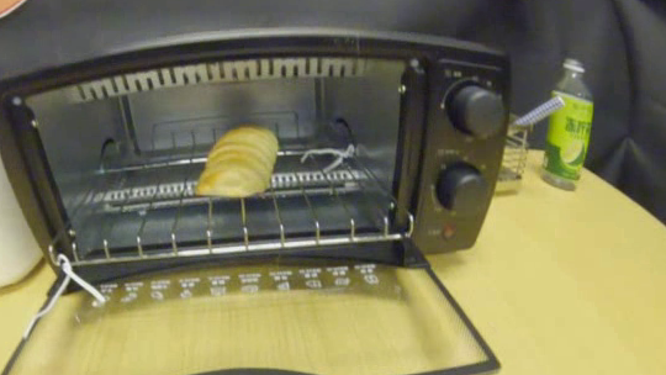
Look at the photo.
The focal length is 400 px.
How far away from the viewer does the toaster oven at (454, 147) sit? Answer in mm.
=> About 260 millimetres.
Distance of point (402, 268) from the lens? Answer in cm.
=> 30.0 centimetres from the camera.
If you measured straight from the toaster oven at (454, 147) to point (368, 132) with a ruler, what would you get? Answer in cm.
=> I'd say 8.9 centimetres.
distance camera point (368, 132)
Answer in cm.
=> Maybe 33.1 centimetres.
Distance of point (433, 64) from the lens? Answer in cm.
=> Roughly 23.3 centimetres.
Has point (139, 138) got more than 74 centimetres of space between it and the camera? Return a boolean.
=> false
